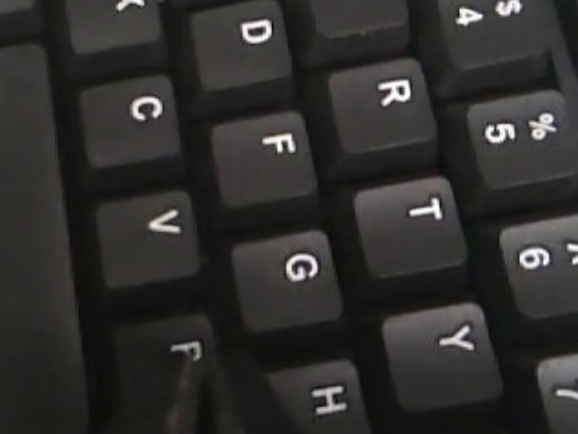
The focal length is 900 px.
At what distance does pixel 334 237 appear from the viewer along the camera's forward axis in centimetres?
13.4

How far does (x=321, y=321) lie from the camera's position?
128 millimetres

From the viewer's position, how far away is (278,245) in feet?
0.429

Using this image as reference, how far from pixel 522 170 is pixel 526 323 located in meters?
0.022

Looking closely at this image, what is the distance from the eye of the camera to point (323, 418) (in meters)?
0.125

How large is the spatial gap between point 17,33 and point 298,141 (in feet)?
0.159

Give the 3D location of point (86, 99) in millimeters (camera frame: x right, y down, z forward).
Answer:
(-31, -18, 136)

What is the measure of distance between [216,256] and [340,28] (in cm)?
4.0

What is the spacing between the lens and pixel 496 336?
0.430ft

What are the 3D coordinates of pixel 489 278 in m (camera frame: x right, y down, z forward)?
(0.028, 0.009, 0.132)

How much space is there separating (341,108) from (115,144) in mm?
35

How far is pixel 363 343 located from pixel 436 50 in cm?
4.6

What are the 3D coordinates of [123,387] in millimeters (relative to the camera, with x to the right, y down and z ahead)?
(-23, 24, 125)

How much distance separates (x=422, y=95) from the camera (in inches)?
5.43

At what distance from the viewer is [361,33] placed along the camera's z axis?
0.140 metres

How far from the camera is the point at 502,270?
13.1 centimetres

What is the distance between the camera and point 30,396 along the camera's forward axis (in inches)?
4.92
